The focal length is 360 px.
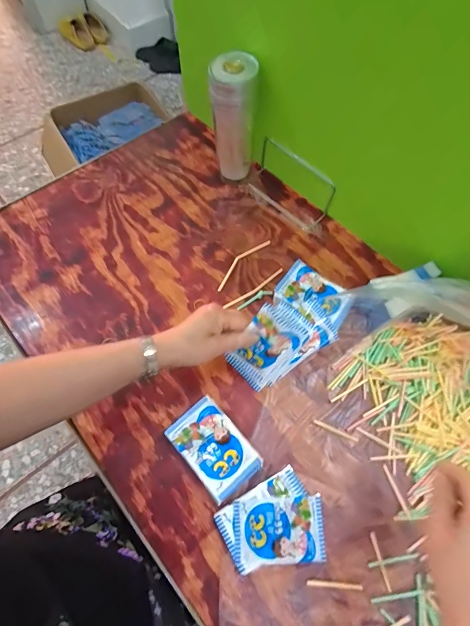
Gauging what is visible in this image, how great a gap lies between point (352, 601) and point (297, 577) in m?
0.067

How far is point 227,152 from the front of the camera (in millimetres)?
578

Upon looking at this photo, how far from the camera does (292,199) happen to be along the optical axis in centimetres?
63.8

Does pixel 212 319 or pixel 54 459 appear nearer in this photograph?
pixel 212 319

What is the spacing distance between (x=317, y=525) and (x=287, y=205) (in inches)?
19.27

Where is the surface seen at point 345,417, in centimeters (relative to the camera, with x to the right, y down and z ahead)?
(15.1, 14.2, 48.7)

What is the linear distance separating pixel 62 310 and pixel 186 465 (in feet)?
0.966

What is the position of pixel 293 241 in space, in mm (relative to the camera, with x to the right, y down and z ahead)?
(97, -120, 600)

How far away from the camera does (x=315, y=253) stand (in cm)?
59.1

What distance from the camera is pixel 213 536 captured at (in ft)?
1.390

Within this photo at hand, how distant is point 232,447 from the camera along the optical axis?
444 mm

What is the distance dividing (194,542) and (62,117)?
1.104 metres

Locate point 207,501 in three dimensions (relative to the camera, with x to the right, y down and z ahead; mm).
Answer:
(-33, 229, 437)

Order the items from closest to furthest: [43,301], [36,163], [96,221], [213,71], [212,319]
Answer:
[212,319]
[213,71]
[43,301]
[96,221]
[36,163]

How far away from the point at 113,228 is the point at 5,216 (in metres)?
0.182

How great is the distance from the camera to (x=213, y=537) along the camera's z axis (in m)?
0.423

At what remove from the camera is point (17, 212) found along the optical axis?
0.601 m

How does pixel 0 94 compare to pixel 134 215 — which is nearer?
pixel 134 215

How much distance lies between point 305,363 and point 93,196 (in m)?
0.457

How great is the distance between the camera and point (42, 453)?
1.031 metres

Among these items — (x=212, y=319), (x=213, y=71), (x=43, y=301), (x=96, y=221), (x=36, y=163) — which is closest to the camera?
(x=212, y=319)

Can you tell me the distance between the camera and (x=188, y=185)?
64.3 centimetres
